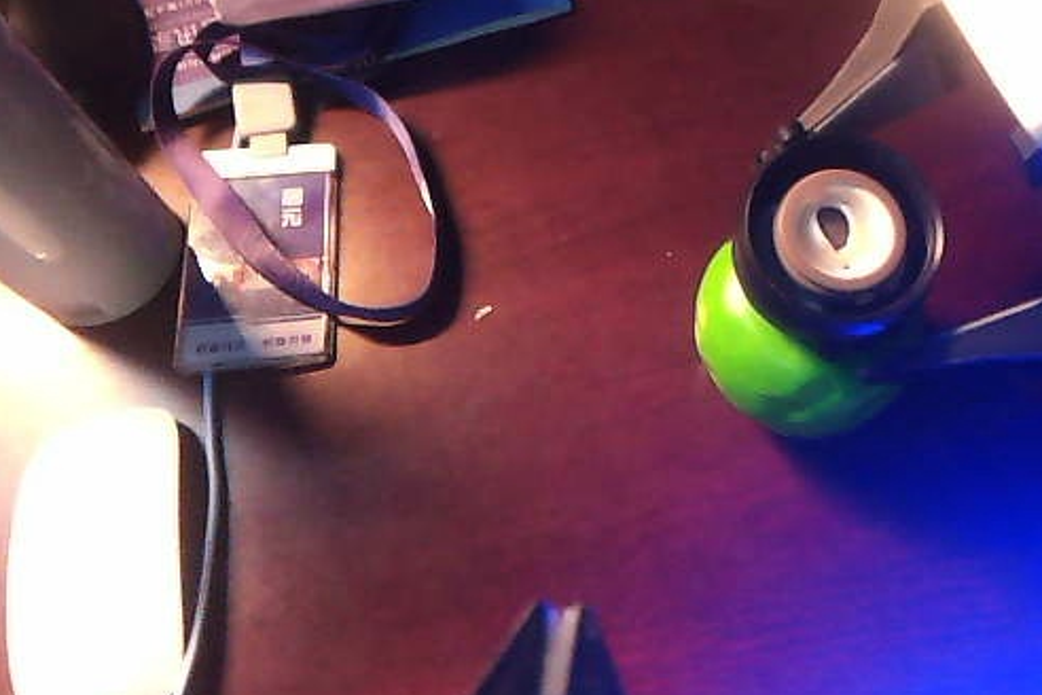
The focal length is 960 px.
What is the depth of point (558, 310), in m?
0.401
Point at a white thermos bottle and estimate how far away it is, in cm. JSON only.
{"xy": [32, 170], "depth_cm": 32.6}
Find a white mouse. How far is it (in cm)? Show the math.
Location: (87, 562)
Edge pixels: (7, 567), (197, 579)
Size in the image = sqrt((197 - 7)^2 + (579 - 567)^2) = 190 px
Physical size: about 6.7 cm
Distance = focal length * physical size / size in the image = 960 * 6.7 / 190 = 33.9 cm
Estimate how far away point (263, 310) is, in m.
0.397
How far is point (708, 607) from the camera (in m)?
0.345
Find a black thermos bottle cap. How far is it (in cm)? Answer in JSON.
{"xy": [843, 234], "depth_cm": 29.7}
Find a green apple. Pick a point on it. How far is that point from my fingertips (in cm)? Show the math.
Where the fingertips would meet: at (559, 621), depth: about 9.5 cm
Green apple: at (774, 359), depth: about 31.3 cm
Ahead = object depth - fingertip depth = 31.3 - 9.5 = 21.8 cm
Right of the fingertips: about 4.9 cm
Down from the fingertips: about 0.2 cm
Total distance = sqrt(ahead^2 + right^2 + down^2) = sqrt(21.8^2 + 4.9^2 + 0.2^2) = 22.3 cm
